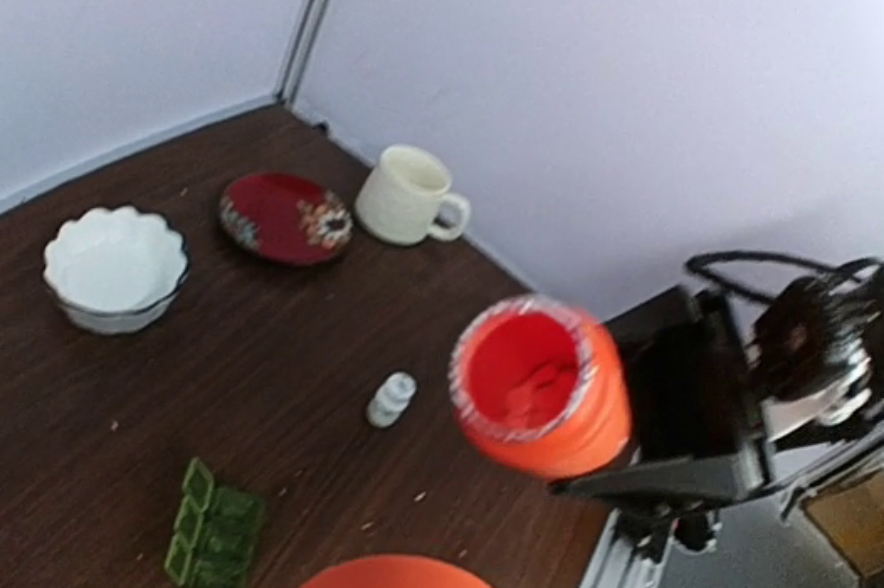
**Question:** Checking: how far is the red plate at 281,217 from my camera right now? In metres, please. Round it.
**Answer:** approx. 0.63 m

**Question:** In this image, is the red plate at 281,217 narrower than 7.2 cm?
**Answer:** no

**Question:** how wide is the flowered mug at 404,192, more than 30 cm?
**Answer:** no

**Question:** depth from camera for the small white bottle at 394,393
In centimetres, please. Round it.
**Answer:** approx. 50 cm

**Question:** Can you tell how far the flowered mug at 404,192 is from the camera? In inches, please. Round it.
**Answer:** approx. 25 in

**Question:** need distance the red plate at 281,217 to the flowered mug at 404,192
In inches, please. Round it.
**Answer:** approx. 6 in

